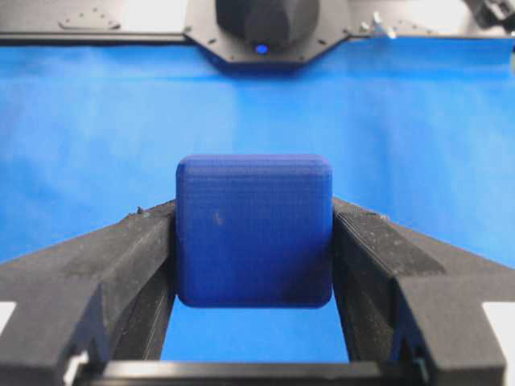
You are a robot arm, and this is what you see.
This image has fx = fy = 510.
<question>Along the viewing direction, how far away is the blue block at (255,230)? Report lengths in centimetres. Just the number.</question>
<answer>13.8</answer>
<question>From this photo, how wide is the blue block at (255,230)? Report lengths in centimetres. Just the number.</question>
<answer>4.2</answer>
